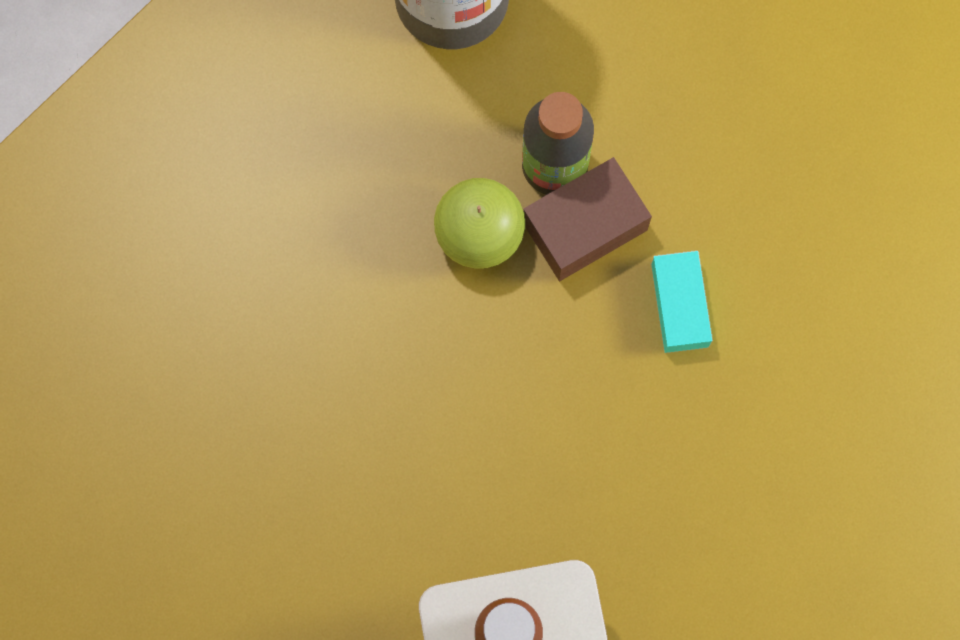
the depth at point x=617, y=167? 1.28 m
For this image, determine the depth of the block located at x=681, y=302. 1.27 m
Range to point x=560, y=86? 1.33 m
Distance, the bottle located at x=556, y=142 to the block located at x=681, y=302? 0.15 m
